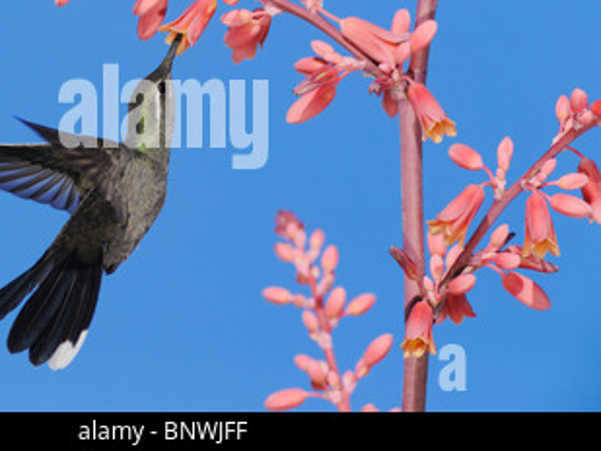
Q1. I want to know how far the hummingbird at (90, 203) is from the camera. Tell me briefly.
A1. 41.5 cm.

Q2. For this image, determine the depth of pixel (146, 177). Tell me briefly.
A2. Close to 41.1 cm.

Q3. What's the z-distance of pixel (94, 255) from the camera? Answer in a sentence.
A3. That's 42.2 cm.

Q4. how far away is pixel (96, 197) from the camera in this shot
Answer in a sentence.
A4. It's roughly 41.5 cm from the lens.

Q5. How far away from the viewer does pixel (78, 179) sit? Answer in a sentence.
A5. It's about 41.8 cm away.

